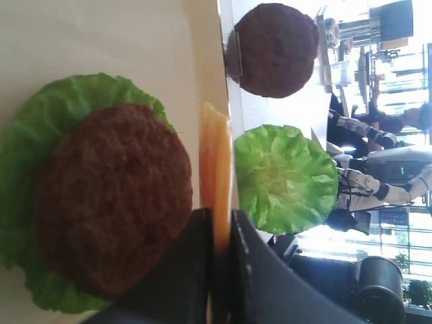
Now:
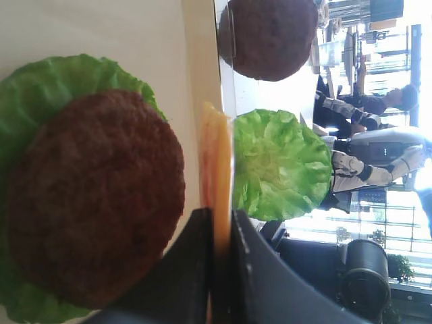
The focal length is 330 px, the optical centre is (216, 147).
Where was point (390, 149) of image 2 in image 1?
[407, 168]
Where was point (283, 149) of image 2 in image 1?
[290, 163]
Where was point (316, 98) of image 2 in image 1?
[329, 117]
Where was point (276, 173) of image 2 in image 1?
[284, 186]
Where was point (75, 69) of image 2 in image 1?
[95, 86]
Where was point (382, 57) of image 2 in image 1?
[397, 75]
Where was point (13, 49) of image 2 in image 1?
[42, 70]
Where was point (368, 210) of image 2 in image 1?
[389, 233]
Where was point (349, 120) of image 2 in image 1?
[365, 139]
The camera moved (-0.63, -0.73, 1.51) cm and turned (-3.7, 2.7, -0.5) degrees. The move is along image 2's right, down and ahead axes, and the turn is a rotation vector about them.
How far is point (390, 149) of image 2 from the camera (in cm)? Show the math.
In image 1: (407, 168)
Lens distortion: small
Without the rotation = (407, 168) rotated by (3.7, -2.7, 0.5) degrees = (386, 148)
Disparity in x = 386 - 390 = -4 px, too small to triangulate
Estimated depth: about 129.3 cm
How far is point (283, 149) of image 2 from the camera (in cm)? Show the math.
In image 1: (290, 163)
Lens distortion: small
Without the rotation = (290, 163) rotated by (3.7, -2.7, 0.5) degrees = (274, 142)
Disparity in x = 274 - 283 = -9 px, too small to triangulate
Estimated depth: about 32.2 cm
